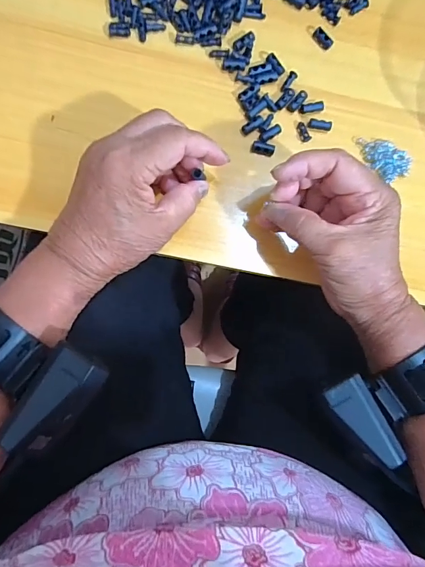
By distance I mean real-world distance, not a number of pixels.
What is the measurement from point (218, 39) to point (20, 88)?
16.4cm

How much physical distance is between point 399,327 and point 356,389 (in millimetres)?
51

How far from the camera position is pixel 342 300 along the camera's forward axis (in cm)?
27.8

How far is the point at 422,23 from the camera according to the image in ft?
1.138

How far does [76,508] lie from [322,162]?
0.922ft

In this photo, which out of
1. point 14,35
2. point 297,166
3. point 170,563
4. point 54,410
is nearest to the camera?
point 170,563

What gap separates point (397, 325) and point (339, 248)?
0.064 meters

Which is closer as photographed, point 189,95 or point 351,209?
point 351,209

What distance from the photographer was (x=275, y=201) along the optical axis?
28.7 centimetres

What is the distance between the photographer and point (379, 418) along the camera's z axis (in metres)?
0.271

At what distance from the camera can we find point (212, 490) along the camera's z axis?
0.865 feet

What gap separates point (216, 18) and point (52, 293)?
10.12 inches

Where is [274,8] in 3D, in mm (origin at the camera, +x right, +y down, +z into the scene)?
(52, -232, 333)

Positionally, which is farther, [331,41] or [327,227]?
[331,41]

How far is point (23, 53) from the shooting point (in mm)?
313

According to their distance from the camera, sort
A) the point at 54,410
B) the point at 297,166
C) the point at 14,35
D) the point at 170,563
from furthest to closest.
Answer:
the point at 14,35, the point at 297,166, the point at 54,410, the point at 170,563

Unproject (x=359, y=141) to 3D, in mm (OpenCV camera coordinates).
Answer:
(125, -121, 337)

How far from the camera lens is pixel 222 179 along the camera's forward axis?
0.325m

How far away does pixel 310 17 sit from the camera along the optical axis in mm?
337

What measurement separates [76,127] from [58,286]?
140mm

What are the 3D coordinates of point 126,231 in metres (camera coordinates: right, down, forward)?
(-0.057, -0.034, 0.261)

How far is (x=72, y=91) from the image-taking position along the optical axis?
1.041 ft
